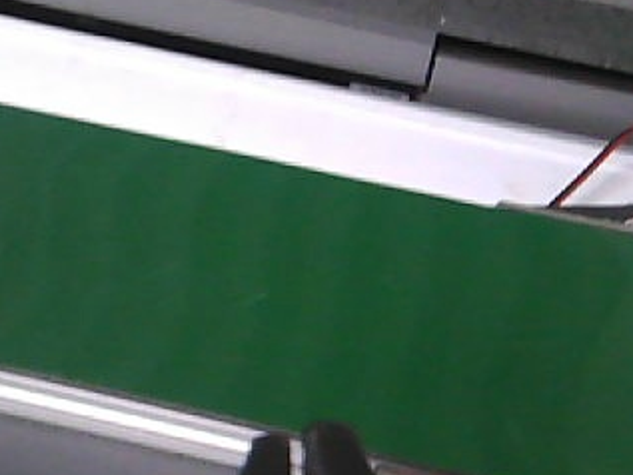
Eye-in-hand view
Q1. Tell me the distance from the camera to the surface at (88, 128). In cm, please.
A1. 44.1 cm

Q2. Work out whether the belt seen at (162, 264) or the surface at (388, 4) is the more distant one.
A2. the surface at (388, 4)

Q3. How far is the surface at (414, 262) from where the picture was taken (cm)?
A3. 40.3 cm

Q4. dist the belt seen at (162, 264) to the surface at (288, 112) (cm)?
A4. 23.1 cm

Q5. The surface at (288, 112) and the surface at (346, 416): which of them is farther from the lens?
A5. the surface at (288, 112)

Q6. What's the spatial distance between the surface at (88, 128) and the surface at (488, 136) (cm)?
A6. 26.1 cm

Q7. How far does the surface at (458, 320) lie from the point of view of this shot (cm)?
A7. 38.2 cm

